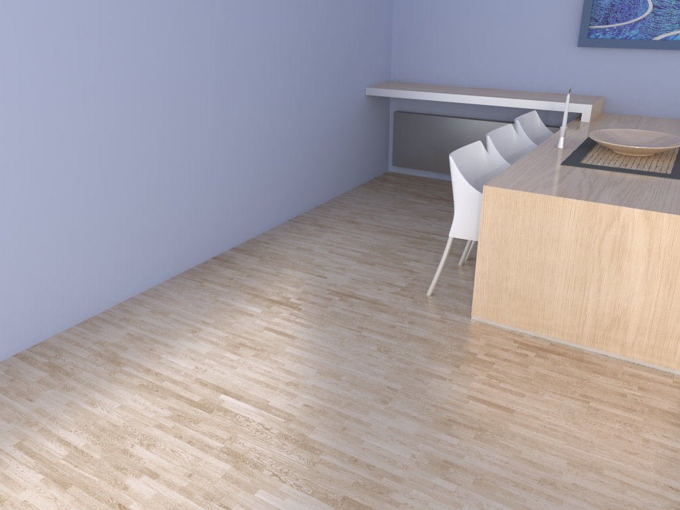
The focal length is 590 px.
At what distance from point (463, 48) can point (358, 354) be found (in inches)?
127

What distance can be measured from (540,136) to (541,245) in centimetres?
181

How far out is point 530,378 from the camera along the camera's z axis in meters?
2.57

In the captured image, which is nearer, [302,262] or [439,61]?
[302,262]

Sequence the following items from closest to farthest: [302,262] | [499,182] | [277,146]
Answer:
[499,182], [302,262], [277,146]

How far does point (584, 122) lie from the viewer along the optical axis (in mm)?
4172

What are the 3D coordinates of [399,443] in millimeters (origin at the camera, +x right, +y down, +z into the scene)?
(222, 704, 2202)

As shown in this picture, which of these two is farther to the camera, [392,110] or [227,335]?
[392,110]

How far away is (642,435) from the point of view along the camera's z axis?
2.23 metres

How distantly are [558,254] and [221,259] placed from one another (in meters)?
2.07

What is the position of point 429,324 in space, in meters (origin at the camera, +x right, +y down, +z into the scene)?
(0.46, 0.35, 3.01)

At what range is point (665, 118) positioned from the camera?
4293 millimetres

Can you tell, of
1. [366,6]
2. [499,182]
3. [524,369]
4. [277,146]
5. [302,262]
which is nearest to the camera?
[524,369]

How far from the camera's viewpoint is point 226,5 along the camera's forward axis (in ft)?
11.4

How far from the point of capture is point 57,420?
7.66 ft

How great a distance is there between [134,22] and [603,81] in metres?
3.38

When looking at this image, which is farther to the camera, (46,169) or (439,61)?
(439,61)

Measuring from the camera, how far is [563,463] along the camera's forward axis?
210 cm

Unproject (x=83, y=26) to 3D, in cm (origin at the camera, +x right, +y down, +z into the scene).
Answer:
(-119, -105, 272)

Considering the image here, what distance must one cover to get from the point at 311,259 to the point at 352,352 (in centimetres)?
112

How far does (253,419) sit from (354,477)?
1.65ft

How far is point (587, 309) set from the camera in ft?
8.89

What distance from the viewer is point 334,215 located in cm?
454
